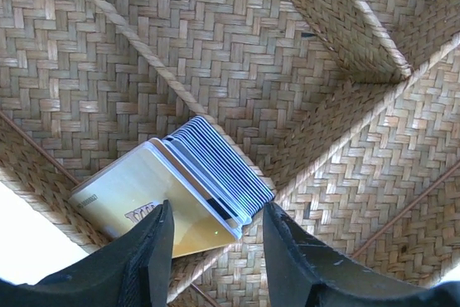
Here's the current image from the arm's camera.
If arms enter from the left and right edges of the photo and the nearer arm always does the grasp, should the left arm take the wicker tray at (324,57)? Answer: No.
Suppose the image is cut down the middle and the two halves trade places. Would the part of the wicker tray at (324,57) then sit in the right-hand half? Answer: No.
